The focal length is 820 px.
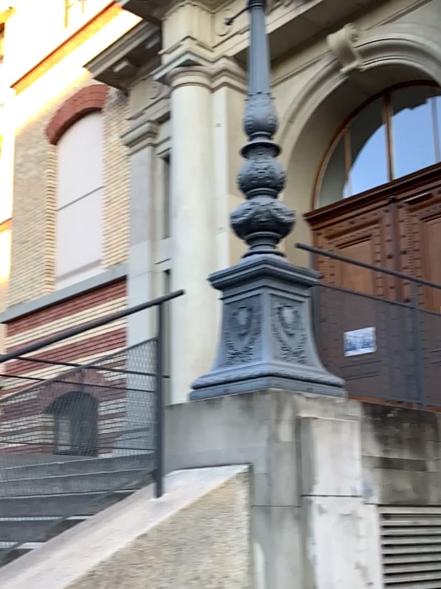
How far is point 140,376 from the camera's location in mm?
4130

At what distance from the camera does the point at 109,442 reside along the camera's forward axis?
12.8 feet

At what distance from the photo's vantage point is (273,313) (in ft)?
14.7

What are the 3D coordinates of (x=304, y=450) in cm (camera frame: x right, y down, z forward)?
(41, 76, 402)

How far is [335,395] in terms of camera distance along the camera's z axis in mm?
4324

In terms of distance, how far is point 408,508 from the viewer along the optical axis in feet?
15.1

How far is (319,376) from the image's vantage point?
175 inches

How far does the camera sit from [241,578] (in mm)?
3822

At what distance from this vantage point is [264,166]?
489cm

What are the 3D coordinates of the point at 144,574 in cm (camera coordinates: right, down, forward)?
(-32, 119, 348)

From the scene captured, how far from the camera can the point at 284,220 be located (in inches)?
189
